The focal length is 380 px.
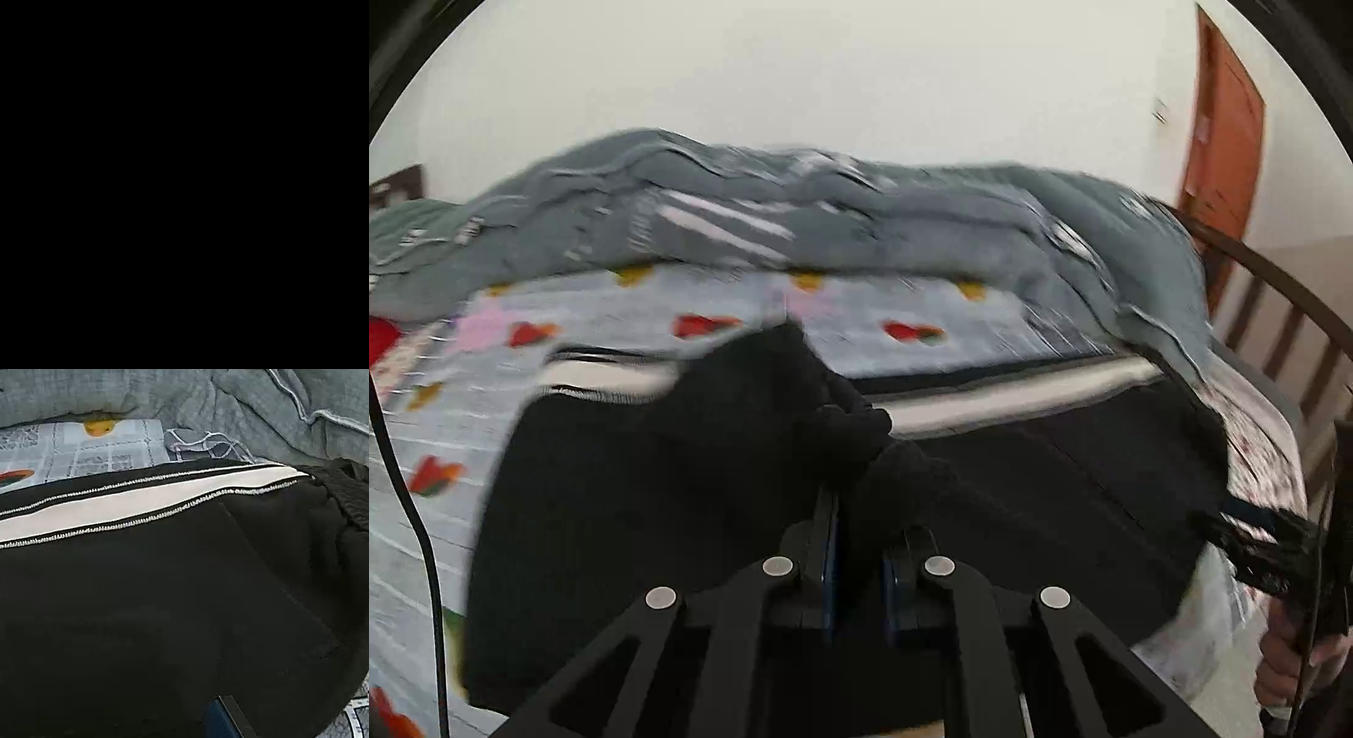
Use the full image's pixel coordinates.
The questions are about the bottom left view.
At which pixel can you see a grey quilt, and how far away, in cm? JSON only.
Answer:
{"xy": [94, 372], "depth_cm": 44.0}

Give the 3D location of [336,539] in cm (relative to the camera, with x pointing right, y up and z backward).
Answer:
(10.2, 1.2, -23.5)

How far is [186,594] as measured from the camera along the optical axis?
0.723ft

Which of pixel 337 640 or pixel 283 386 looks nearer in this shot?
pixel 337 640

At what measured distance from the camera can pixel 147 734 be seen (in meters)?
0.148

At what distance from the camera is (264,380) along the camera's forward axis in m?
0.458

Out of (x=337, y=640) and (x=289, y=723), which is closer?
(x=289, y=723)

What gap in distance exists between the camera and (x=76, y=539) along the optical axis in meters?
0.262

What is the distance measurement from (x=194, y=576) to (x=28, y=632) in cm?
10.4

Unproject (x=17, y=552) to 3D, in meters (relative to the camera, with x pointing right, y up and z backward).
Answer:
(-0.118, 0.002, -0.250)

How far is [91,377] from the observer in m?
0.442

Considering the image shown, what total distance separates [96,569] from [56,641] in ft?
0.199

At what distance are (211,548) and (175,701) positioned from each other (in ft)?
0.374

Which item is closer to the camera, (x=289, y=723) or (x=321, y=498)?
(x=289, y=723)

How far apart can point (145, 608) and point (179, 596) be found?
0.84 inches

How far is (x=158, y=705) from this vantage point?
0.526ft

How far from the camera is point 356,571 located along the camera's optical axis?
20.5 cm

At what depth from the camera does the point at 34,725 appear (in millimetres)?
145
